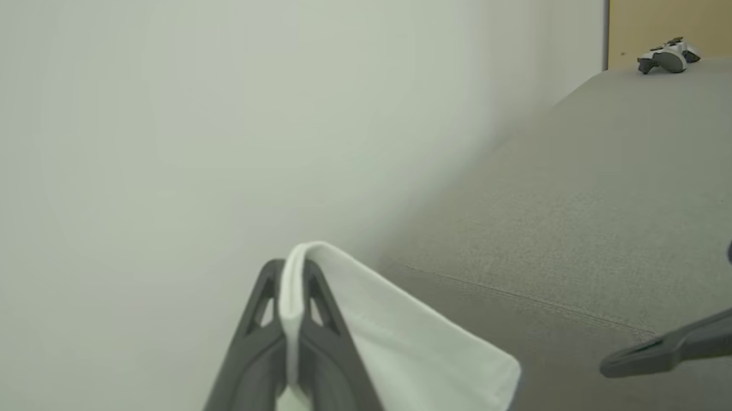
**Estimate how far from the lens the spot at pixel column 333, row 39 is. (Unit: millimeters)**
799 millimeters

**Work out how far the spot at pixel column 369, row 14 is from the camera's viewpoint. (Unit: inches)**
33.9 inches

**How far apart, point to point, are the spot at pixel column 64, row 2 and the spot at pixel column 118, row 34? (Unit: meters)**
0.072 meters

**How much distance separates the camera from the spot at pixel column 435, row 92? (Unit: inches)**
42.1 inches

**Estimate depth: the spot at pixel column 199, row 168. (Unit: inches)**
25.2 inches

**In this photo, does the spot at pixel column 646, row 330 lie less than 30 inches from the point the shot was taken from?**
Yes

